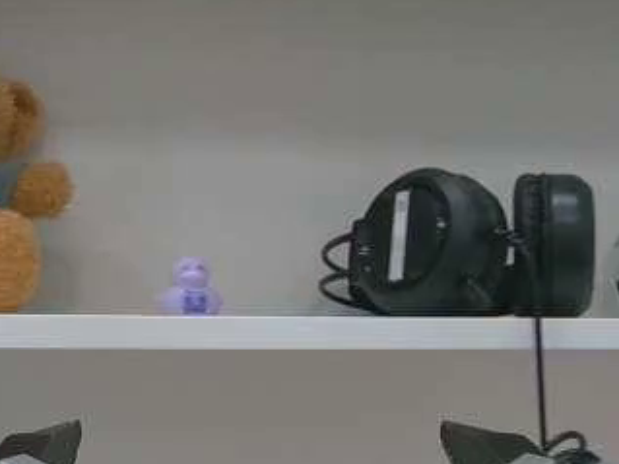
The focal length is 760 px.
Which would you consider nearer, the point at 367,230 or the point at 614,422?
the point at 367,230

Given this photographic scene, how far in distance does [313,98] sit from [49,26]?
0.24 metres

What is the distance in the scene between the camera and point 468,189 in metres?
0.49

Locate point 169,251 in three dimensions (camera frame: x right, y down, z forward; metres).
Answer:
(-0.120, 0.017, 0.644)

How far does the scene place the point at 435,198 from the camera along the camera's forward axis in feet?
1.60

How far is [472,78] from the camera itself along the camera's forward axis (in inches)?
28.77

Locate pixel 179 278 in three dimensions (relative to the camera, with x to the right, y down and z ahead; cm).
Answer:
(-8.6, 3.1, 49.4)

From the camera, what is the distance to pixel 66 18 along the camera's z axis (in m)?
0.65

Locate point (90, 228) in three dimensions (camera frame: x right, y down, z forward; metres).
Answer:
(-0.186, -0.003, 0.631)

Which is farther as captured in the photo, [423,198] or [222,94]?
[222,94]

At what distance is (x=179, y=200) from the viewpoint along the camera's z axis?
2.141 ft

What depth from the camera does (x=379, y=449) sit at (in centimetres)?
66.1

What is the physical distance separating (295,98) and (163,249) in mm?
181

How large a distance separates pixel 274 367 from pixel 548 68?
1.258ft

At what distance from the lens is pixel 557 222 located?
493mm

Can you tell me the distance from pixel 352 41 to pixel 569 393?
0.37 m

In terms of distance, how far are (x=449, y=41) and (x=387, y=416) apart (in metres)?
0.35

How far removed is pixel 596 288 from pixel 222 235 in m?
0.33

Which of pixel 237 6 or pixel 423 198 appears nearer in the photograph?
pixel 423 198

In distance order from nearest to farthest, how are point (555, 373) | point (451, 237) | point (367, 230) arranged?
point (451, 237), point (367, 230), point (555, 373)

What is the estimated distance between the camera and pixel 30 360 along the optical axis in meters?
0.60

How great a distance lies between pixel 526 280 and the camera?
18.90 inches

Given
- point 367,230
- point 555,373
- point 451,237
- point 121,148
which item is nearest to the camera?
point 451,237
